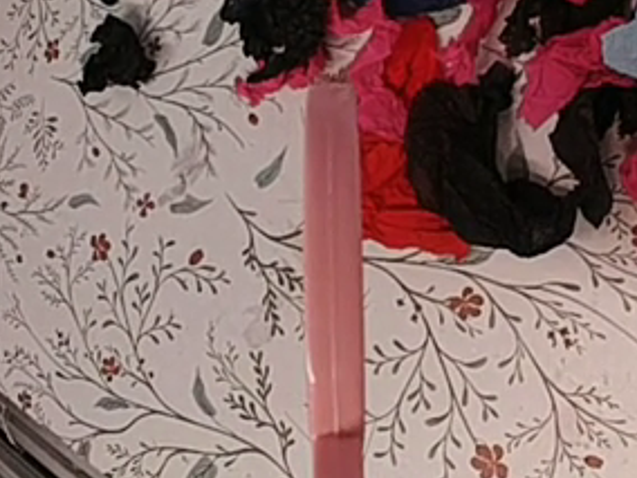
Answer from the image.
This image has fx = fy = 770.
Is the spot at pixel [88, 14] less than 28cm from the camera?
no
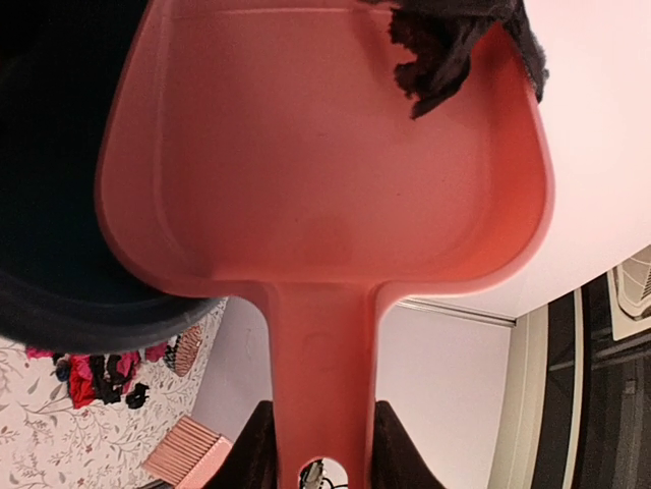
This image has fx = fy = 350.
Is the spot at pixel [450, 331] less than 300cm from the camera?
yes
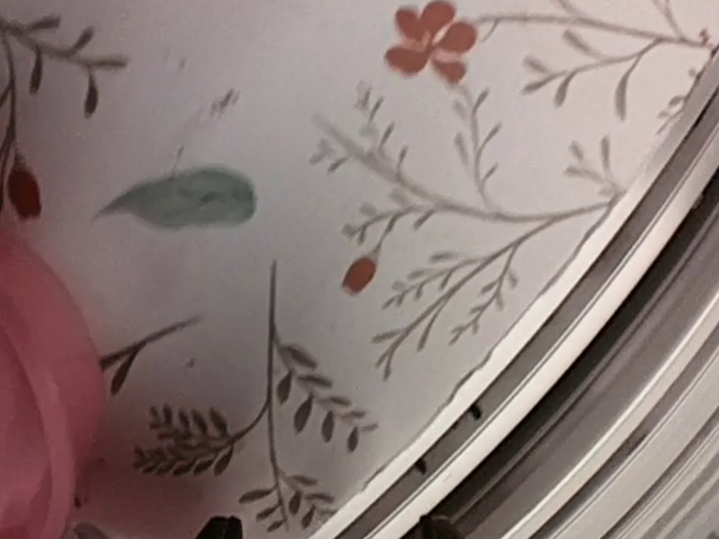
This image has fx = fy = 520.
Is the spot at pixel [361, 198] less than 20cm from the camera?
yes
